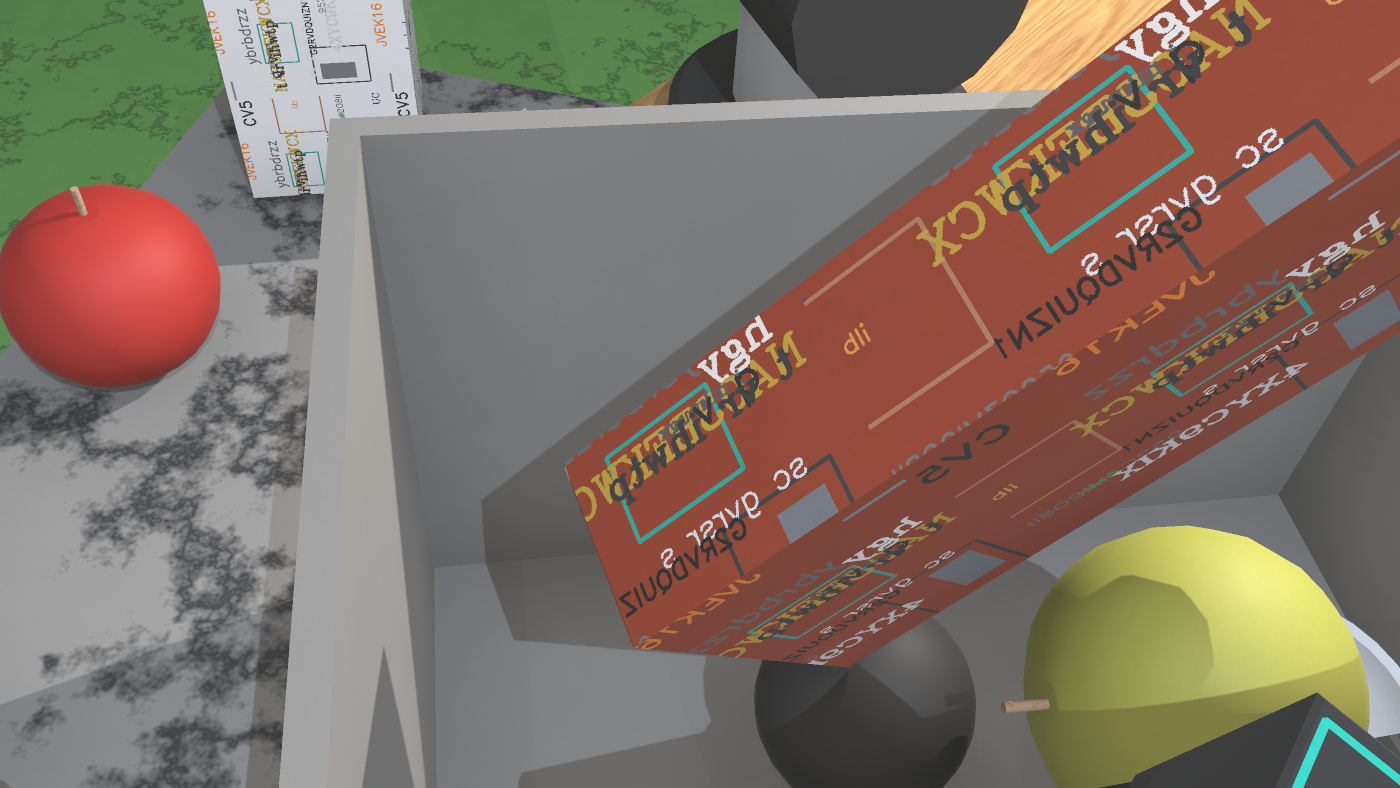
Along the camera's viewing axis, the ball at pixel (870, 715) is 0.31 m out.
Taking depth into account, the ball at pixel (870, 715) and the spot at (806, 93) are 0.26 m apart.
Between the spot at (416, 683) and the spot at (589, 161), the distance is 0.14 m.
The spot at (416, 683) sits 0.33 m from the camera.
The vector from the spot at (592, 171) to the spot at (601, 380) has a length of 0.07 m.
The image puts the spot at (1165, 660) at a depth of 0.26 m.
